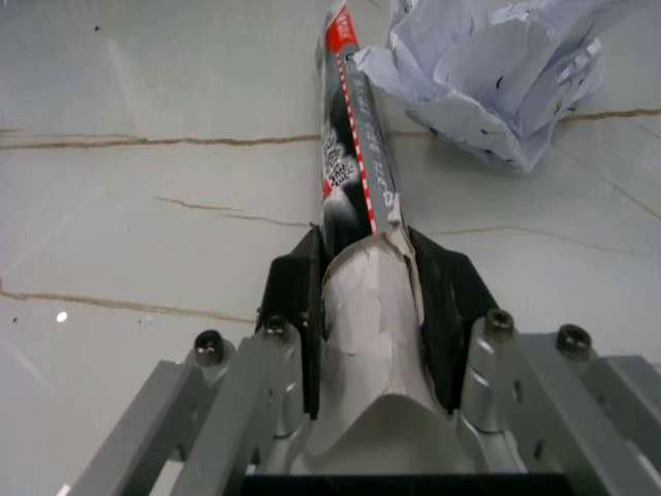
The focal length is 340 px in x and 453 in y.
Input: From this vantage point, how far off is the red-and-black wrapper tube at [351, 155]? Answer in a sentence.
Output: The range from the camera to the red-and-black wrapper tube at [351, 155] is 0.139 meters.
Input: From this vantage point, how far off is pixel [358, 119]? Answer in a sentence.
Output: The range from the camera to pixel [358, 119] is 0.147 meters.
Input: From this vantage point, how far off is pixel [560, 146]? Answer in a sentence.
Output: The range from the camera to pixel [560, 146] is 0.156 meters.
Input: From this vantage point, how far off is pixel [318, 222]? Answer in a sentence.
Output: The range from the camera to pixel [318, 222] is 0.141 meters.
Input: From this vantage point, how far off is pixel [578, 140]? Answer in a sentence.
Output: The range from the camera to pixel [578, 140] is 0.157 meters.
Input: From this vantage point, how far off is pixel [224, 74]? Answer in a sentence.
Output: The range from the camera to pixel [224, 74] is 0.241 meters.
